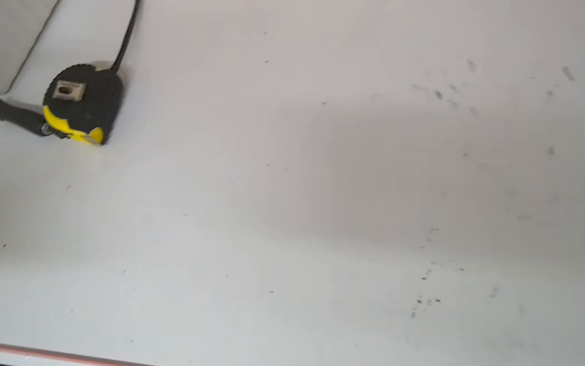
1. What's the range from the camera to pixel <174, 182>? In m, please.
0.341 meters
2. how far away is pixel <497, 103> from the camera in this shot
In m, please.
0.327 meters
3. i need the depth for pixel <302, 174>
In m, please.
0.327 meters
